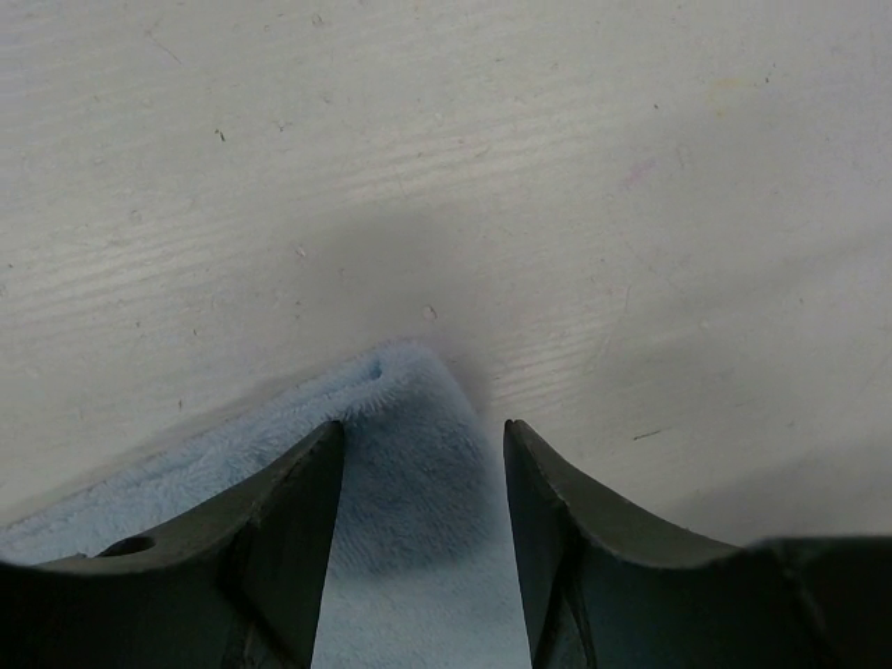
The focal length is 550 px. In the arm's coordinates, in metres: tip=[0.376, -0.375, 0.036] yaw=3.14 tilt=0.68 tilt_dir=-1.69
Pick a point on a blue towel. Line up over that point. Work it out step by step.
Blue towel: pixel (423, 593)
Where the gripper would land: (422, 412)
Error right in the image ≈ 0.000 m
Error up in the image ≈ -0.063 m
Image right, in the arm's axes = (cos(yaw), sin(yaw)) = (cos(3.14), sin(3.14)) = (-1.000, 0.002)
Image up, in the arm's axes = (-sin(yaw), cos(yaw)) = (-0.002, -1.000)
Move = error right · image right + error up · image up = 0.000 · (-1.000, 0.002) + (-0.063) · (-0.002, -1.000) = (0.000, 0.063) m
Goal = tip + move = (0.376, -0.375) + (0.000, 0.063) = (0.376, -0.312) m
Distance to move = √(0.000² + 0.063²) = 0.063 m
Already lined up (within 0.02 m)? 0.063 ≥ 0.02, so no
